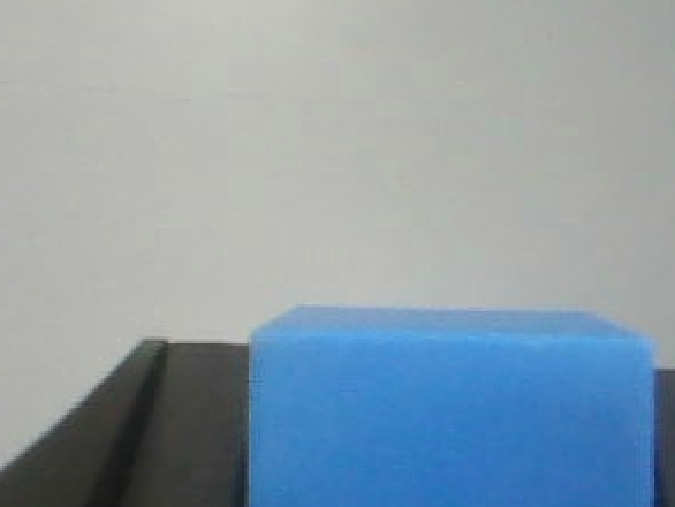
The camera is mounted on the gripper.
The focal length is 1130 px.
### Estimate depth: the grey floor near column 173, row 40.
(A) 0.4 metres
(B) 1.0 metres
(C) 0.6 metres
(D) 1.6 metres
(D) 1.6 metres

### What is the distance between the grey floor near column 173, row 40 and the spot at column 355, row 109, measured point to point?
(A) 0.1 metres
(B) 0.3 metres
(B) 0.3 metres

### Please give distance of the spot at column 639, row 386 from the spot at column 38, row 65.
(A) 0.7 metres
(B) 7.3 metres
(C) 3.3 metres
(D) 1.5 metres
(D) 1.5 metres

### Is the gap between the camera and the spot at column 639, row 386 smaller than 0.05 metres?
(A) Yes
(B) No
(B) No

